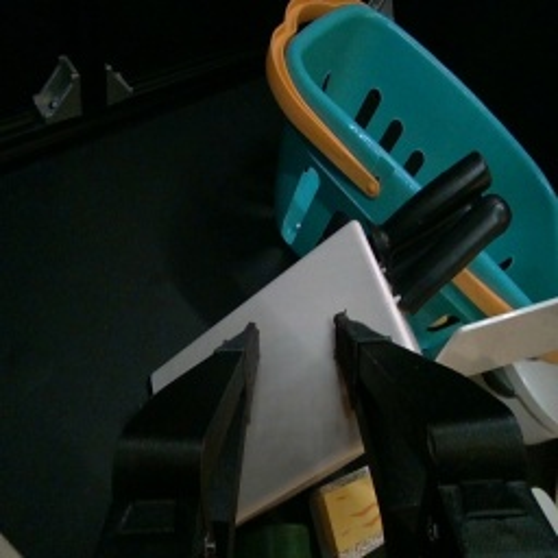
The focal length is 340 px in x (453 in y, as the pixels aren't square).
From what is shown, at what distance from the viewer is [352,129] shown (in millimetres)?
204

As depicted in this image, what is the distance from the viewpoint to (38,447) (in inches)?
7.66

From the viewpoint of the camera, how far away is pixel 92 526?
0.19 meters

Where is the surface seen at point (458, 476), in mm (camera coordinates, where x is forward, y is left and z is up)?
(70, -37, -30)

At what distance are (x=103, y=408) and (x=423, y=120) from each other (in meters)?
0.33

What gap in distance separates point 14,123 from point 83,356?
0.516ft

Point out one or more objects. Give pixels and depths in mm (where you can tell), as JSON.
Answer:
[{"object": "cleaver", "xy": [328, 286]}, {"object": "teal basket", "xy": [415, 112], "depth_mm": 327}]

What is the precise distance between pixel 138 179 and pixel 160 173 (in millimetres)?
20

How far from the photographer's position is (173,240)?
28.5 cm

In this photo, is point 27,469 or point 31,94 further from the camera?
point 31,94

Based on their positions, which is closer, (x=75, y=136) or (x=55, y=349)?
(x=55, y=349)

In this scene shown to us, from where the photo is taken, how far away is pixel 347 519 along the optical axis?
198 millimetres

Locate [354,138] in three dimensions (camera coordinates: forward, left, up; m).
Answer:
(0.204, -0.044, 0.064)

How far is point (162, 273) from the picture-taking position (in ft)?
0.89

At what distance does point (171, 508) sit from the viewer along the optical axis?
2.65 inches

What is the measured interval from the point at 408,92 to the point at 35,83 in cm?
32.2

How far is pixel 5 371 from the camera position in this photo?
203 mm

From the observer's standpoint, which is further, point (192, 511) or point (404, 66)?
point (404, 66)
